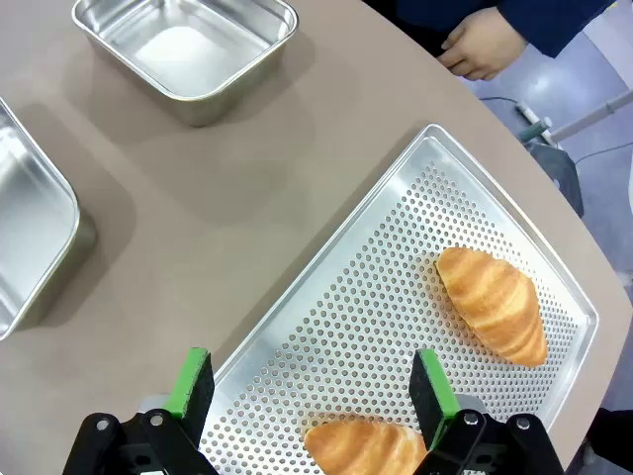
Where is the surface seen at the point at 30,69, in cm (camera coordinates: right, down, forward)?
(-28.6, -17.4, 24.2)

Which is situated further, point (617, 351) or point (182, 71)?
point (617, 351)

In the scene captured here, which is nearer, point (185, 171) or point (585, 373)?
point (185, 171)

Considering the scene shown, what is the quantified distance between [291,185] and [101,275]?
0.164 meters

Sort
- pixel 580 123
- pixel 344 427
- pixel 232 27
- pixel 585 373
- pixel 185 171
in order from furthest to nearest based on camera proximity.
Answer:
pixel 580 123, pixel 585 373, pixel 232 27, pixel 185 171, pixel 344 427

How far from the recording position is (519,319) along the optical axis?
0.816 feet

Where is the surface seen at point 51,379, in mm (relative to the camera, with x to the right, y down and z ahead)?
(-210, 107, 214)

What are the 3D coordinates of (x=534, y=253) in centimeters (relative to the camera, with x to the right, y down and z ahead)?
(22.2, 1.0, 32.0)

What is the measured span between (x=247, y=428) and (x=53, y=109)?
318 millimetres

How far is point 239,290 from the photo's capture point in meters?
0.257

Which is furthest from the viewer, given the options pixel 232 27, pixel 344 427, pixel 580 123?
pixel 580 123

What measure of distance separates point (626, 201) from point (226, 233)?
2.370 metres

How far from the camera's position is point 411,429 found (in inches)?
9.79

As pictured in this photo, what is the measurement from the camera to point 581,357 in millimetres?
309

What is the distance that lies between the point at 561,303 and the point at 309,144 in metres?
0.308

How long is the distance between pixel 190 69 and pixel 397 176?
20.5cm

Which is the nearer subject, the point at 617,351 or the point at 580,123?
the point at 617,351

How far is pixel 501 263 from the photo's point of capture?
267 millimetres

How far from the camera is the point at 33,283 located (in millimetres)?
216

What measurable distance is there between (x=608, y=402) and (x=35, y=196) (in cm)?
236.0

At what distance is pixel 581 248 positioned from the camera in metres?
0.341

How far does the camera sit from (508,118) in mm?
1483

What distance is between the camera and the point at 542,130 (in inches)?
53.74
